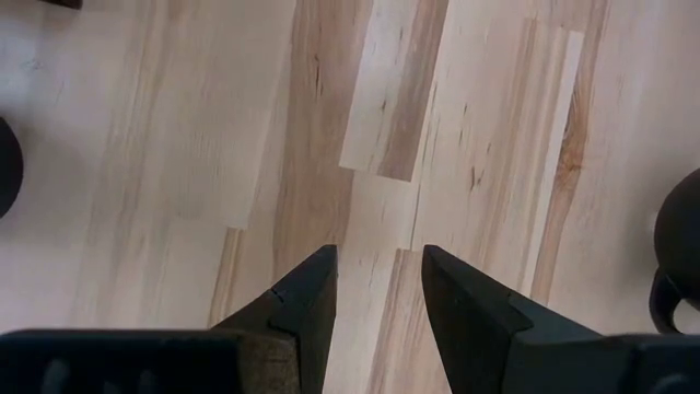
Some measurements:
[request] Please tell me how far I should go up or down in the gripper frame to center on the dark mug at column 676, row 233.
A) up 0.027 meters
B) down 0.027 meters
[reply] B
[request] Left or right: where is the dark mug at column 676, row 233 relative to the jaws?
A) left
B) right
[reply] B
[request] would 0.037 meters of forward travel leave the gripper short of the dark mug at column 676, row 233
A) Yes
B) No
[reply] A
